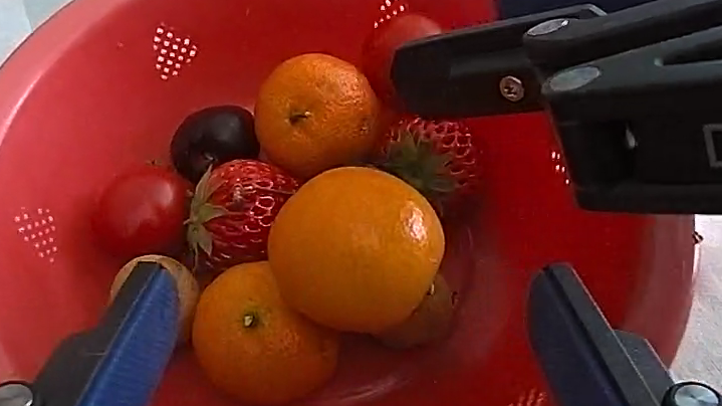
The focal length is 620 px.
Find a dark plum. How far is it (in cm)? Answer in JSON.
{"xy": [213, 142], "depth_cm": 18.7}
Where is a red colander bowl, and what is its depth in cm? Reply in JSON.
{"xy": [50, 115], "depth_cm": 16.9}
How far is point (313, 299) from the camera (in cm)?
12.8
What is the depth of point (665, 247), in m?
0.126
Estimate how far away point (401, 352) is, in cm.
16.1
